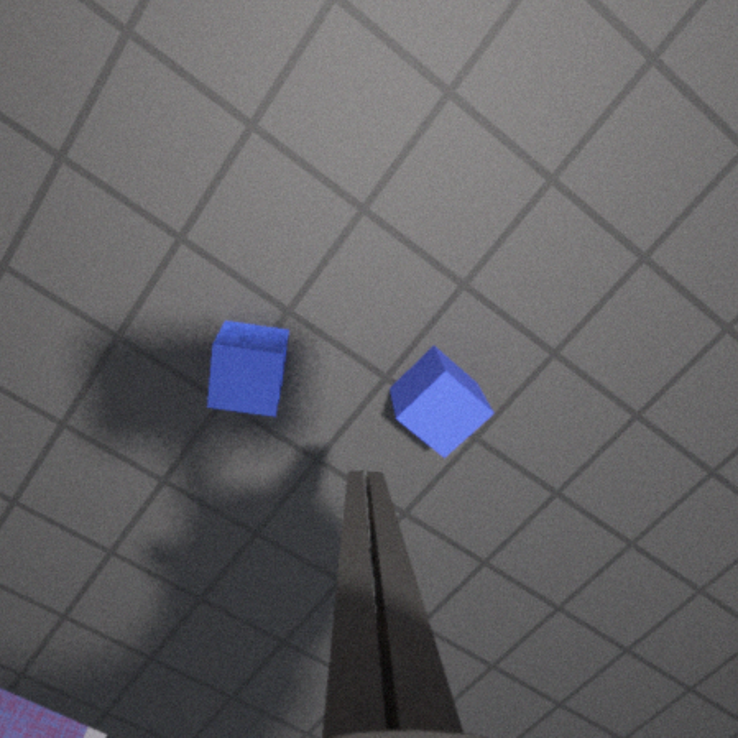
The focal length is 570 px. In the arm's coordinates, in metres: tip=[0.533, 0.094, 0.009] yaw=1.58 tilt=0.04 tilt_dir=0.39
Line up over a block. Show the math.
Block: at (247, 369)
Spot straight below the gripper: (353, 349)
Offset right in the picture ≈ -0.048 m
Offset up in the picture ≈ 0.002 m
Picture right, in the arm's axes = (cos(yaw), sin(yaw)) = (cos(1.58), sin(1.58)) = (-0.009, 1.000)
Picture up, in the arm's axes = (-sin(yaw), cos(yaw)) = (-1.000, -0.009)
Move = offset right * picture right + offset up * picture up = -0.048 * (-0.009, 1.000) + 0.002 * (-1.000, -0.009) = (-0.002, -0.048) m
Goal = tip + move = (0.533, 0.094) + (-0.002, -0.048) = (0.531, 0.046) m
Length of the move = sqrt((-0.002)^2 + (-0.048)^2) = 0.048 m
Already lined up (within 0.02 m)? 0.048 >= 0.02, so no
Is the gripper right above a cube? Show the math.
Cube: at (439, 401)
Spot straight below the gripper: (353, 349)
Offset right in the picture ≈ 0.038 m
Offset up in the picture ≈ -0.011 m
Picture right, in the arm's axes = (cos(yaw), sin(yaw)) = (cos(1.58), sin(1.58)) = (-0.009, 1.000)
Picture up, in the arm's axes = (-sin(yaw), cos(yaw)) = (-1.000, -0.009)
Move = offset right * picture right + offset up * picture up = 0.038 * (-0.009, 1.000) + (-0.011) * (-1.000, -0.009) = (0.011, 0.038) m
Goal = tip + move = (0.533, 0.094) + (0.011, 0.038) = (0.544, 0.132) m
Length of the move = sqrt(0.011^2 + 0.038^2) = 0.040 m
Lined up (within 0.02 m)? 0.040 >= 0.02, so no
